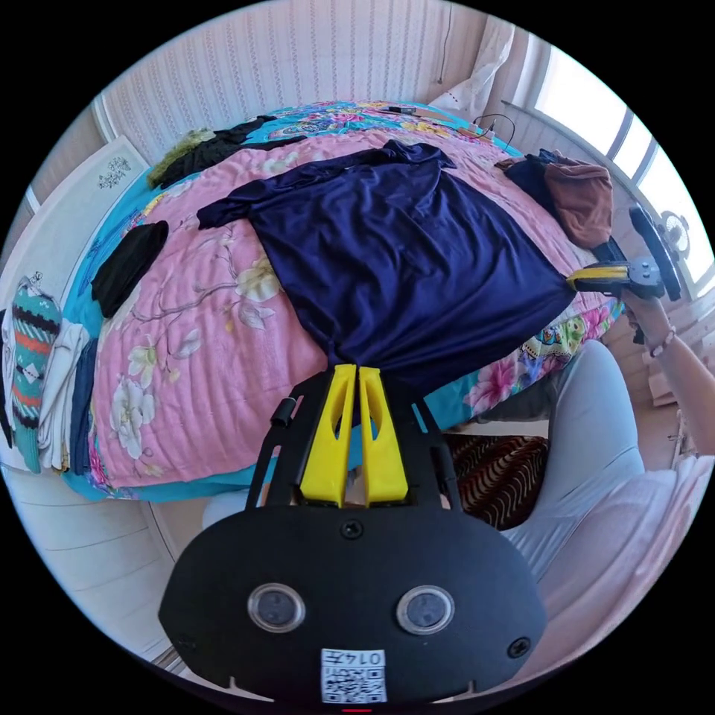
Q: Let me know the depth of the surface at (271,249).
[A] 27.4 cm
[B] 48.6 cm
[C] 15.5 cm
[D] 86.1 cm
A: A
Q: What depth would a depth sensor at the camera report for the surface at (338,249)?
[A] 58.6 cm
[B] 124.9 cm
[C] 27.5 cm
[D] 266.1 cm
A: C
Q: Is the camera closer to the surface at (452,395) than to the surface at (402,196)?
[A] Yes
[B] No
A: A
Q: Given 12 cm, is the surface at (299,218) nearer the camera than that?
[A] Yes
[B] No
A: B
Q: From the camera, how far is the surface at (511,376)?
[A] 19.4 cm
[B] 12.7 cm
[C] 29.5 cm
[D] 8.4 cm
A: C
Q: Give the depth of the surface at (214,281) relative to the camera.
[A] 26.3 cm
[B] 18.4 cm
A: A
